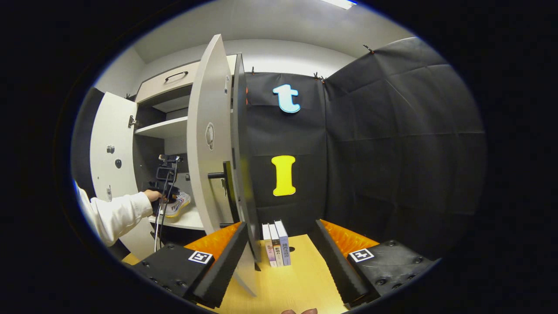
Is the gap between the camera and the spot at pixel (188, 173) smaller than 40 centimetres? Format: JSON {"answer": false}
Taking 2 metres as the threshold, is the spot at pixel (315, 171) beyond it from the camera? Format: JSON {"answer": false}
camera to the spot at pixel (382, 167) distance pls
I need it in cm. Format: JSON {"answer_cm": 60.0}
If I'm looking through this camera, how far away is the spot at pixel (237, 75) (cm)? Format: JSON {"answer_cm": 39.8}
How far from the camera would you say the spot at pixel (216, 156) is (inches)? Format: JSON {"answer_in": 9.5}
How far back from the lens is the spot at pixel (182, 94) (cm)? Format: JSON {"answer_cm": 43.3}
